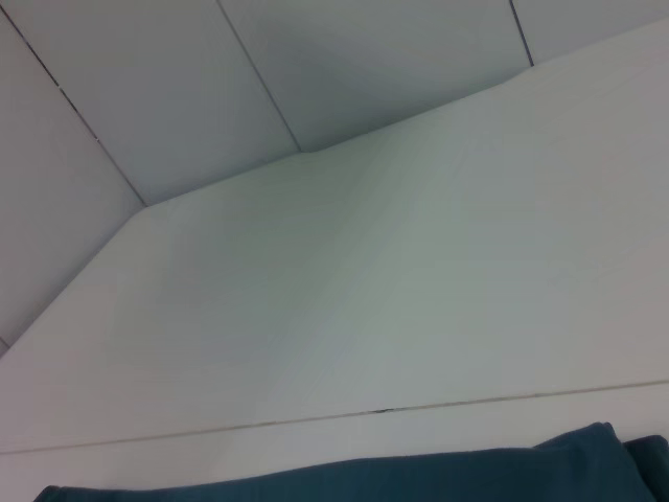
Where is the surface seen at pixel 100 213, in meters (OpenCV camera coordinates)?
(-0.439, -0.074, 1.171)

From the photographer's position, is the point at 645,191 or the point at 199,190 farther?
the point at 199,190

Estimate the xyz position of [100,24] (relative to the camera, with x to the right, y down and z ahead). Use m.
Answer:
(-0.374, -0.359, 1.000)

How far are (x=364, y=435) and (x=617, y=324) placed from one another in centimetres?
19.1

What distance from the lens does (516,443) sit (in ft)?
1.283

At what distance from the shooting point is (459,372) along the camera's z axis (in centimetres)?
46.4

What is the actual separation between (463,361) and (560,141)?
0.314 metres

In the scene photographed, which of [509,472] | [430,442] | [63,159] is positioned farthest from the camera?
[63,159]

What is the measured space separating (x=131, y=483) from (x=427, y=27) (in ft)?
2.152

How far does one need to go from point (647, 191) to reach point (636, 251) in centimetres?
8.0

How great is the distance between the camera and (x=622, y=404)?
0.379 metres

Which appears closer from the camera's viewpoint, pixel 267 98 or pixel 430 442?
pixel 430 442

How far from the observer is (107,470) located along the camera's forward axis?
0.580 m

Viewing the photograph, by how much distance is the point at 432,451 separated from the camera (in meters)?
0.418

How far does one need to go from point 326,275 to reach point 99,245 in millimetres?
646

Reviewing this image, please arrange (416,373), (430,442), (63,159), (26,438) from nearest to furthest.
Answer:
(430,442) < (416,373) < (26,438) < (63,159)

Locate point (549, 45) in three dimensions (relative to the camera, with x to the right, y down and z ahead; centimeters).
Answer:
(27.2, -27.2, 83.2)

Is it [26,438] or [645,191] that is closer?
[645,191]

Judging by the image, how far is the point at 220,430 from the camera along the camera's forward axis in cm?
54.8

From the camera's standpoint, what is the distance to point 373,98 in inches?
37.04

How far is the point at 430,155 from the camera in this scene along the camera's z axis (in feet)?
2.638

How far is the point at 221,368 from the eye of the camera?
0.628 metres

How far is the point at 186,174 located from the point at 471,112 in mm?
551
